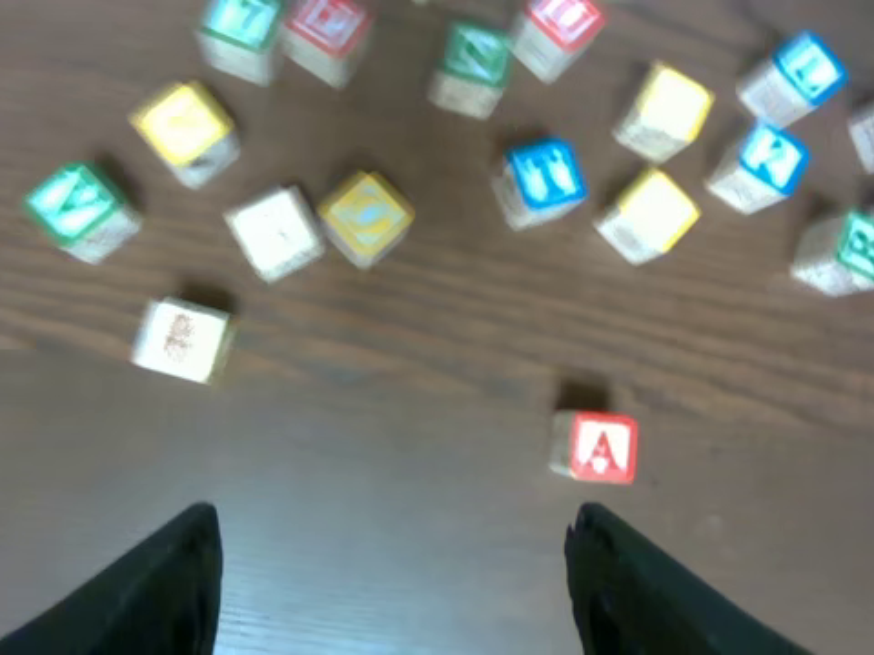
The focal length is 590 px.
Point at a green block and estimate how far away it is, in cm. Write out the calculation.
Position in the image: (477, 57)
Edges: (446, 46), (509, 62)
Apparent span = √((509 − 446)² + (62 − 46)²) = 65 px
True span ≈ 3.2 cm
Depth = focal length × true span / apparent span = 590 × 3.2 / 65 = 29.0 cm
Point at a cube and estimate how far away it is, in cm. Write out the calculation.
Position in the image: (77, 206)
Edges: (53, 239), (113, 186)
Apparent span = √((113 − 53)² + (239 − 186)²) = 80 px
True span ≈ 3.5 cm
Depth = focal length × true span / apparent span = 590 × 3.5 / 80 = 25.8 cm
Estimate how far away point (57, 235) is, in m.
0.260
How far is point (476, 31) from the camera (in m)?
0.290
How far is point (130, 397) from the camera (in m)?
0.284
